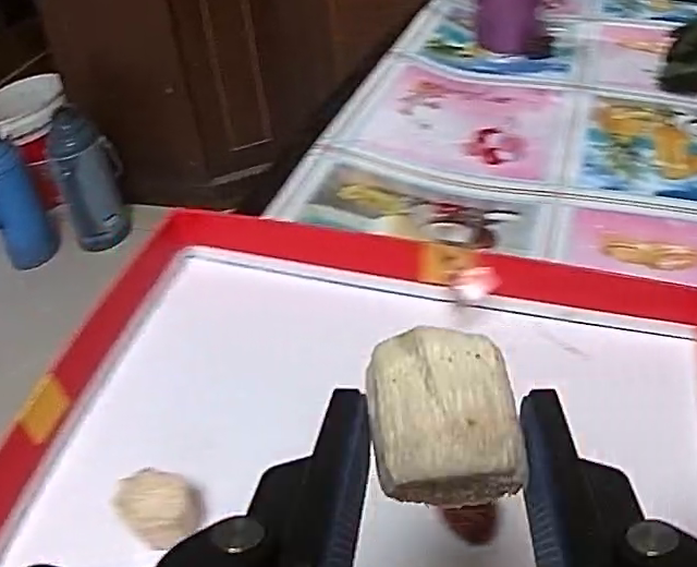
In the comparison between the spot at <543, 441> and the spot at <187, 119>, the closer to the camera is the spot at <543, 441>.
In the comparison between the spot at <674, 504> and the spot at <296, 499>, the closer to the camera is the spot at <296, 499>.
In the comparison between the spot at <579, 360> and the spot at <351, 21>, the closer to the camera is the spot at <579, 360>.
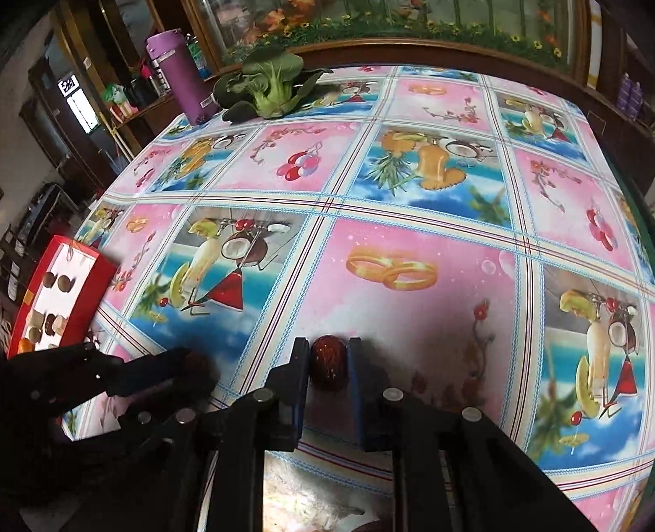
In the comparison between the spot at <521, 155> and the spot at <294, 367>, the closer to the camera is the spot at <294, 367>.
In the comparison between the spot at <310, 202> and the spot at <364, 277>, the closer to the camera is the spot at <364, 277>.
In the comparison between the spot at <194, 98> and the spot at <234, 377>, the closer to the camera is the spot at <234, 377>.
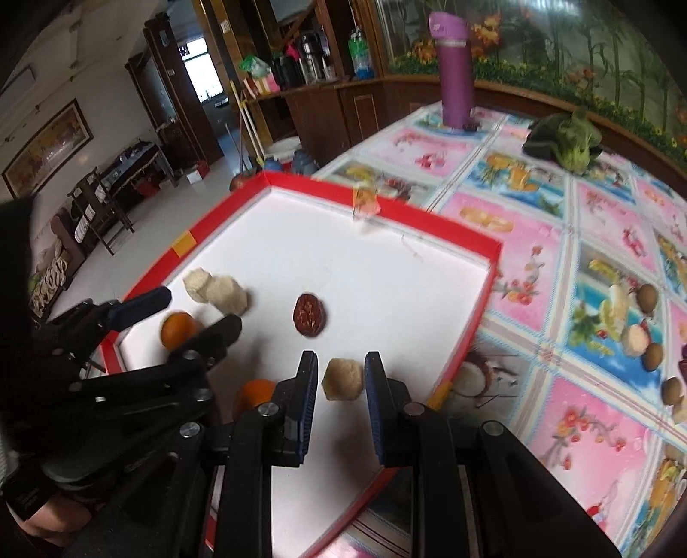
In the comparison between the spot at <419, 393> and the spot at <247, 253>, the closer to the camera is the spot at <419, 393>.
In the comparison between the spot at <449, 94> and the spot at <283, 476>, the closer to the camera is the spot at <283, 476>.
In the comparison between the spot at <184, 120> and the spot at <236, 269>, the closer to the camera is the spot at <236, 269>.
